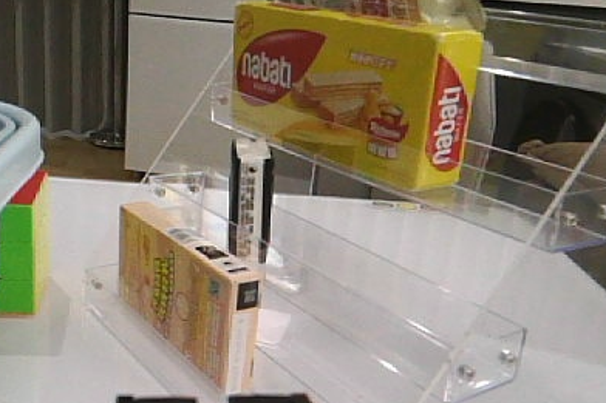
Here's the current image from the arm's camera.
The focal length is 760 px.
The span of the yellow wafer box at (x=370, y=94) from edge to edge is 9.1 cm.
